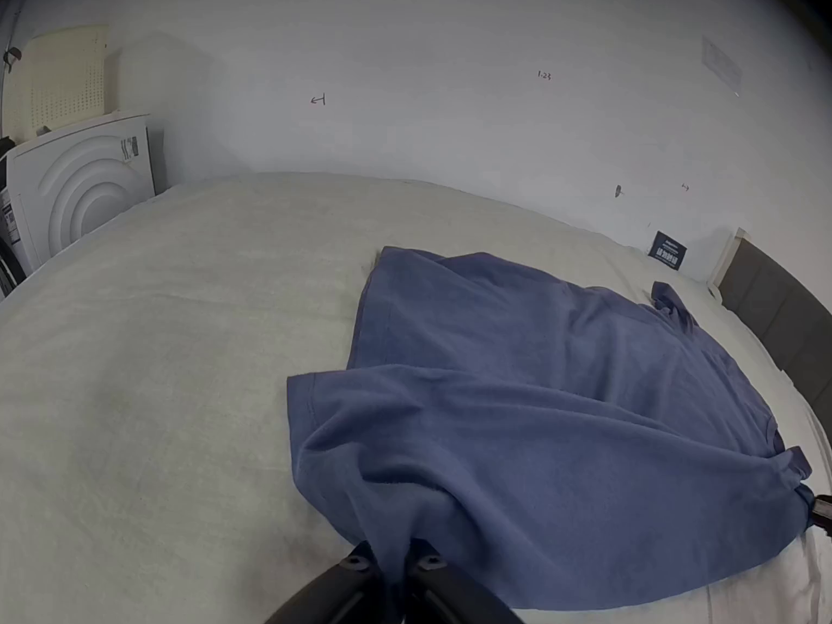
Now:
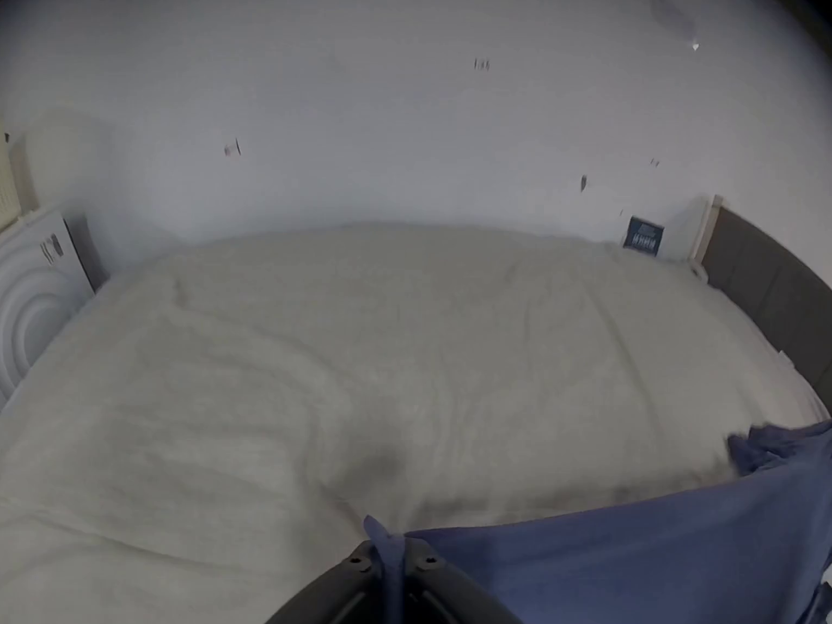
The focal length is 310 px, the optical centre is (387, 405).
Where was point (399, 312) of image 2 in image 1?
[448, 225]
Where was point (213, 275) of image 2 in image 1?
[284, 187]
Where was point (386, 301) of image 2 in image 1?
[438, 218]
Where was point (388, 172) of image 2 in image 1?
[448, 146]
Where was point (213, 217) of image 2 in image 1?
[283, 154]
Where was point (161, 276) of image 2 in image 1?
[232, 184]
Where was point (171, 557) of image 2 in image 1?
[223, 309]
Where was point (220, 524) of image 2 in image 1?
[283, 290]
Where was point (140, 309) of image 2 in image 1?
[212, 197]
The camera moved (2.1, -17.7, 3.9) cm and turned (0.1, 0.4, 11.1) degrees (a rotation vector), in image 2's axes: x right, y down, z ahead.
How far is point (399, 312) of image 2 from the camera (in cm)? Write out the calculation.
Same point in image 1: (448, 225)
Lens distortion: too large to triangulate
Depth ≈ 39.5 cm
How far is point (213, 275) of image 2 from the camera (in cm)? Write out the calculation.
Same point in image 1: (284, 187)
Lens distortion: too large to triangulate
Depth ≈ 51.7 cm
